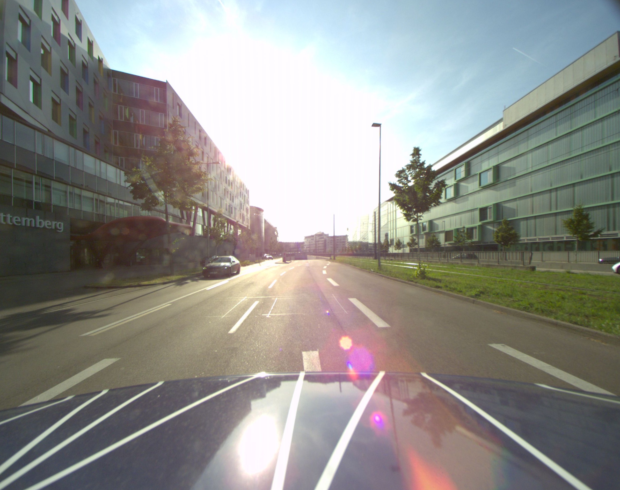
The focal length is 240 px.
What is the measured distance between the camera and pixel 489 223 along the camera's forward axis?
48.2 meters

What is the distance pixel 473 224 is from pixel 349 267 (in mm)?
43138

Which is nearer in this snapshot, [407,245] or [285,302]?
[285,302]

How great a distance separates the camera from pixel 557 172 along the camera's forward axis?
3595 centimetres

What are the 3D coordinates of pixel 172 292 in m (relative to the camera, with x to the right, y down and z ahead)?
(-6.32, 2.19, 10.51)

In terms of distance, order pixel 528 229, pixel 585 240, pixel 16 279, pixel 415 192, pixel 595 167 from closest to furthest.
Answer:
pixel 415 192
pixel 16 279
pixel 585 240
pixel 595 167
pixel 528 229

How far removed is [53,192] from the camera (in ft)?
64.6

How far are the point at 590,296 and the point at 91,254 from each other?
36859 mm

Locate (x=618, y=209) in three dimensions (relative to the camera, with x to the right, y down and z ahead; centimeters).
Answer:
(3637, -416, 2918)

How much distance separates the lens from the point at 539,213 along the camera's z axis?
3808 cm

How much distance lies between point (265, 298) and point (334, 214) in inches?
1606

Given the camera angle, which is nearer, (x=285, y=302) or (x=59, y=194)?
(x=285, y=302)

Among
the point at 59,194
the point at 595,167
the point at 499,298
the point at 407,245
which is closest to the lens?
the point at 499,298

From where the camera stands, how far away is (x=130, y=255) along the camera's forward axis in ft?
92.2

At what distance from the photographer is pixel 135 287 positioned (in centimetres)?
1160

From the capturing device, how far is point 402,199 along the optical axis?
1223cm

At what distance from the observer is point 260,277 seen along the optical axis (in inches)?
642

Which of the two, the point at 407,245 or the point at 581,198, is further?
the point at 407,245

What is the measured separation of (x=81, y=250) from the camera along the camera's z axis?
26182mm

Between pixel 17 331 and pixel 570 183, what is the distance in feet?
173

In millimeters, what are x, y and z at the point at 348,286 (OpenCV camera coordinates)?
(1757, 1958, 10875)

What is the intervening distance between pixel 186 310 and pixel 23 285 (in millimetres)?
13343

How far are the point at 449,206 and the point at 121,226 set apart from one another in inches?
2600
